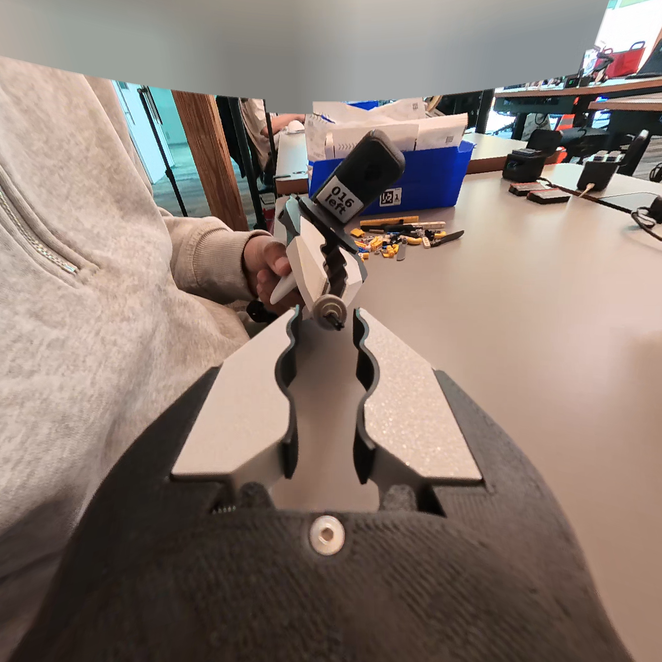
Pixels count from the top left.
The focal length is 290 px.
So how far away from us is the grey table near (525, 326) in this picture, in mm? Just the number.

286

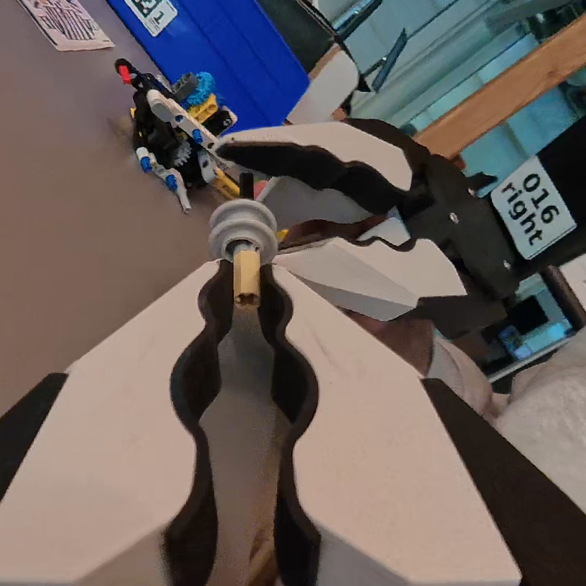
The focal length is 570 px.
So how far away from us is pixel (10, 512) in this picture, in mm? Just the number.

68

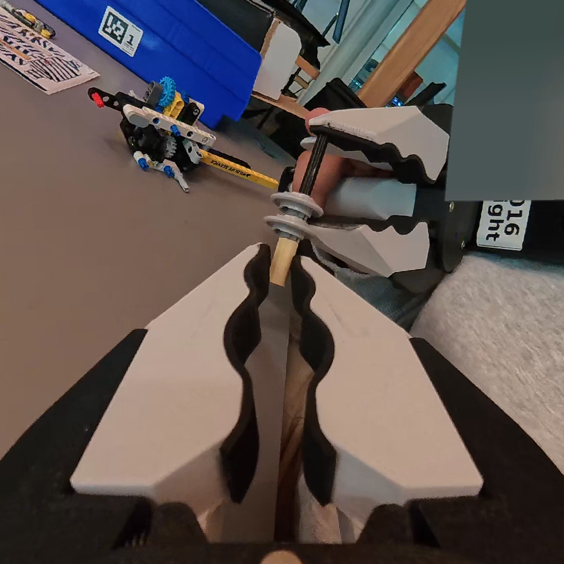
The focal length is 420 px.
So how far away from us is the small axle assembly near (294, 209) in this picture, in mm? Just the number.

147

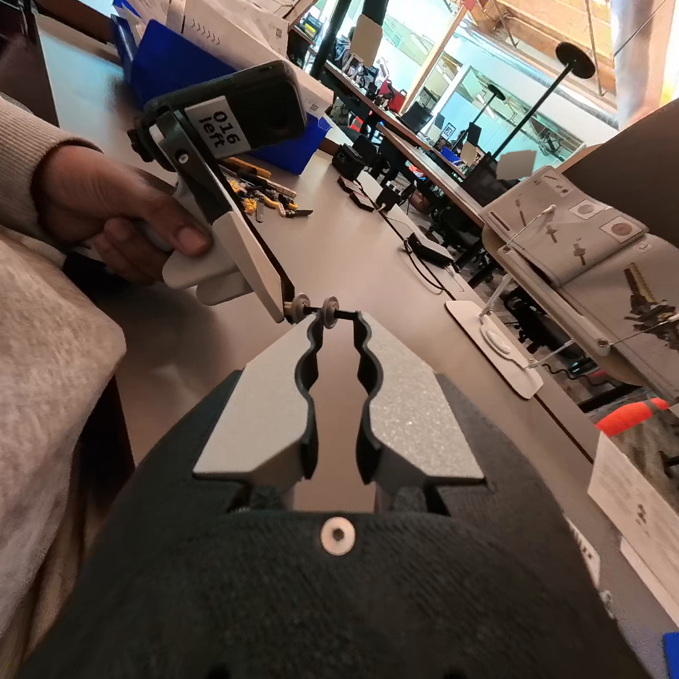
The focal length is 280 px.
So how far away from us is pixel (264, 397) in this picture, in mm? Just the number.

83

